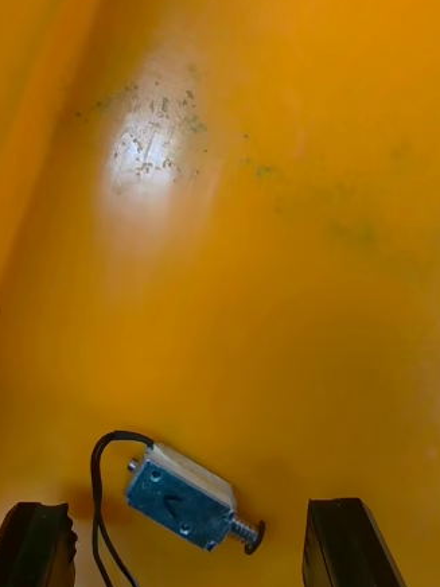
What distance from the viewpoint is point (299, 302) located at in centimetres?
11.1

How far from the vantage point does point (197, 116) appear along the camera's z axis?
107mm

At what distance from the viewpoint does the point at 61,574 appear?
0.307ft

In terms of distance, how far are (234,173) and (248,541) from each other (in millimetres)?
74

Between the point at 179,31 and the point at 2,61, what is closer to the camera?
the point at 2,61

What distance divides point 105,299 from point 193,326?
19mm

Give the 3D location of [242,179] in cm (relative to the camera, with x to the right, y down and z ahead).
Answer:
(0.5, -2.3, 10.8)

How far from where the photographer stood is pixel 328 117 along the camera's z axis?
0.108 meters

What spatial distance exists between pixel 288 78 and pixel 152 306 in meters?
0.054

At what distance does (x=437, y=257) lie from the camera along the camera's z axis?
11.1cm

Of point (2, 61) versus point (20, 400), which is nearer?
point (2, 61)

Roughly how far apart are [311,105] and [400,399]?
2.51 inches

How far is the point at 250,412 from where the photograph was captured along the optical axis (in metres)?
0.113

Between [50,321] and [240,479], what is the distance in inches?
2.07

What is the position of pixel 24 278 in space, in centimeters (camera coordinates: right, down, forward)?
(-4.1, -0.3, 10.9)

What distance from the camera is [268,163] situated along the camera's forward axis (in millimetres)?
108

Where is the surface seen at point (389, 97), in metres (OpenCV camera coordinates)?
(0.035, -0.040, 0.108)

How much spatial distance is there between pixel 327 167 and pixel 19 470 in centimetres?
9.1

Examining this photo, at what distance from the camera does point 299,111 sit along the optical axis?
0.107 metres

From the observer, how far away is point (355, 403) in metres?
0.113

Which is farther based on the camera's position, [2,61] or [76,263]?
[76,263]
